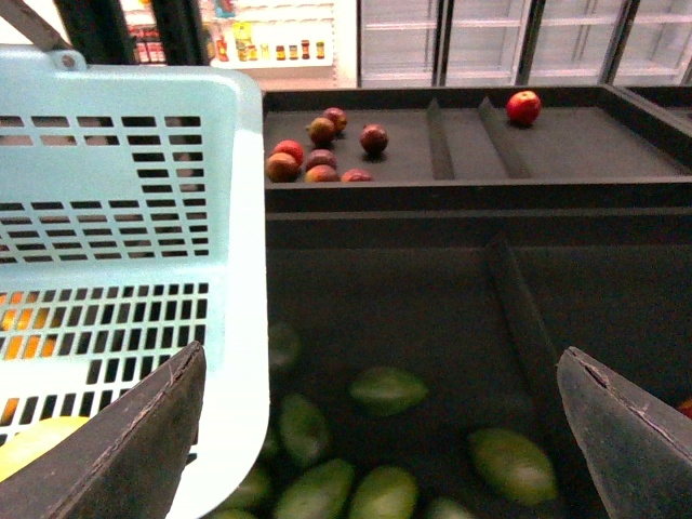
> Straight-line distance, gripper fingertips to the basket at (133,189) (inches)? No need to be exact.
roughly 13 in
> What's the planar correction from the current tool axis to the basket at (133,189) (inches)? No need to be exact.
7 in to the left, then 2 in down
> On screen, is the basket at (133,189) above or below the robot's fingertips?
above
